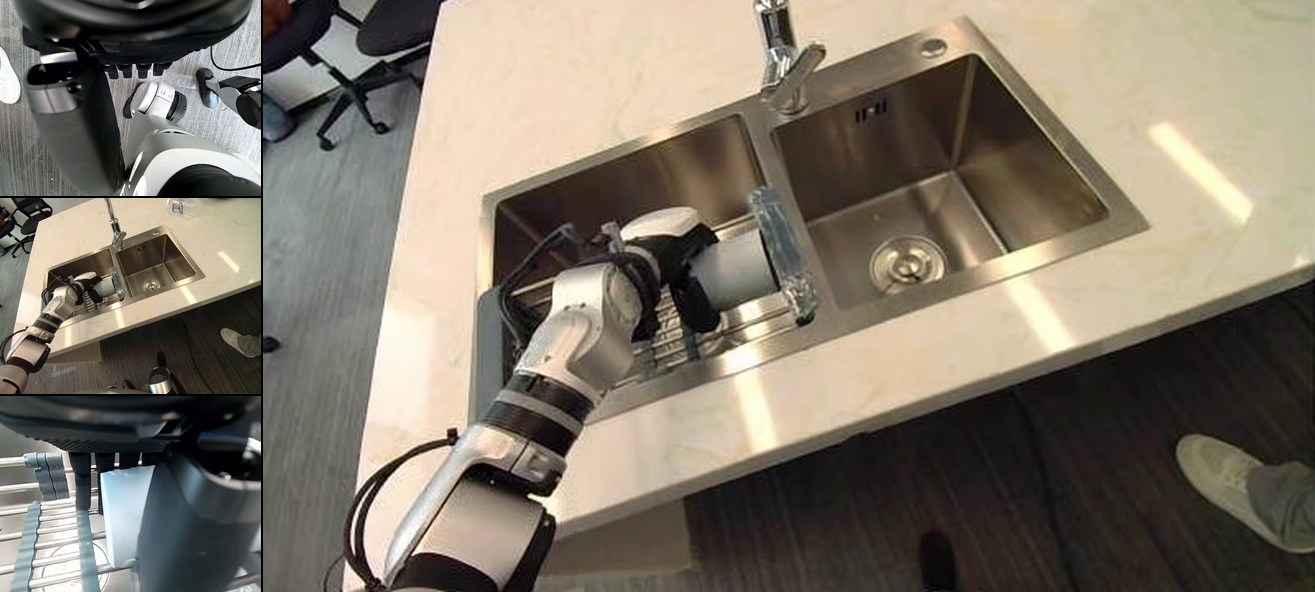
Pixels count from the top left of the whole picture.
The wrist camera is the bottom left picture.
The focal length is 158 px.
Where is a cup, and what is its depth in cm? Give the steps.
Location: (126, 515)
Edges: (126, 469), (133, 559)
Span in the image = sqrt((133 - 126)^2 + (559 - 469)^2) = 90 px
Actual span ≈ 5.1 cm
Depth = focal length * actual span / span in the image = 158 * 5.1 / 90 = 9.0 cm
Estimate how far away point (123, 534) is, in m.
0.08
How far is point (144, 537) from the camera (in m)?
0.07
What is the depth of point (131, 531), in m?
0.08
